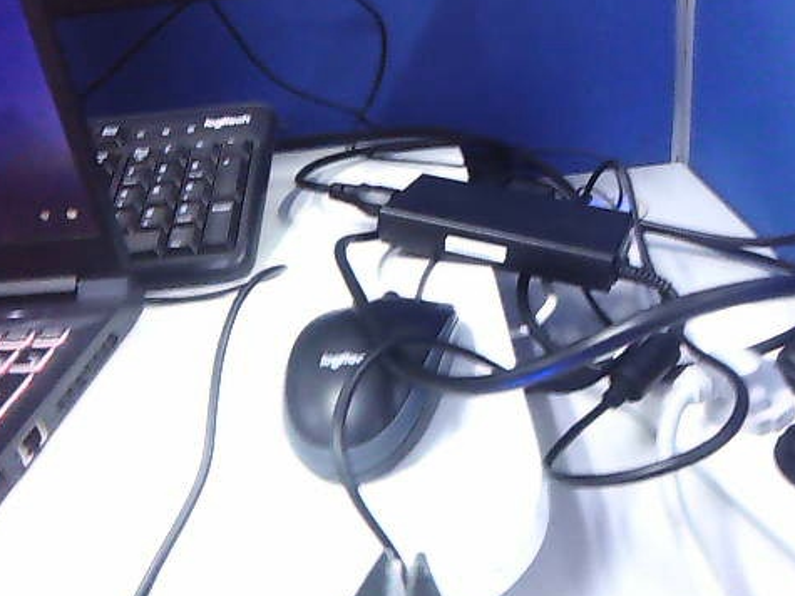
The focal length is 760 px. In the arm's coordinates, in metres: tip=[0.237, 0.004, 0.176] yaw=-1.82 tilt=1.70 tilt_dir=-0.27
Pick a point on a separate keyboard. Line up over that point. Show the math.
Separate keyboard: at (178, 184)
Spot straight below the gripper: below the image
Gap right in the image ≈ -0.177 m
Gap up in the image ≈ 0.357 m
Image right, in the arm's axes = (cos(yaw), sin(yaw)) = (cos(-1.82), sin(-1.82)) = (-0.247, -0.969)
Image up, in the arm's axes = (-sin(yaw), cos(yaw)) = (0.969, -0.247)
Move = gap right × image right + gap up × image up = -0.177 × (-0.247, -0.969) + 0.357 × (0.969, -0.247) = (0.390, 0.083) m
Goal = tip + move = (0.237, 0.004) + (0.390, 0.083) = (0.627, 0.087) m
Distance to move = √(0.390² + 0.083²) = 0.399 m
Lined up before the move (within 0.02 m)? 0.399 ≥ 0.02, so no
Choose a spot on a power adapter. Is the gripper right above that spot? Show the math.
Power adapter: at (502, 226)
Spot straight below the gripper: below the image
Gap right in the image ≈ 0.013 m
Gap up in the image ≈ 0.298 m
Image right, in the arm's axes = (cos(yaw), sin(yaw)) = (cos(-1.82), sin(-1.82)) = (-0.247, -0.969)
Image up, in the arm's axes = (-sin(yaw), cos(yaw)) = (0.969, -0.247)
Move = gap right × image right + gap up × image up = 0.013 × (-0.247, -0.969) + 0.298 × (0.969, -0.247) = (0.286, -0.086) m
Goal = tip + move = (0.237, 0.004) + (0.286, -0.086) = (0.523, -0.082) m
Distance to move = √(0.286² + (-0.086)²) = 0.299 m
Lined up (within 0.02 m)? 0.299 ≥ 0.02, so no
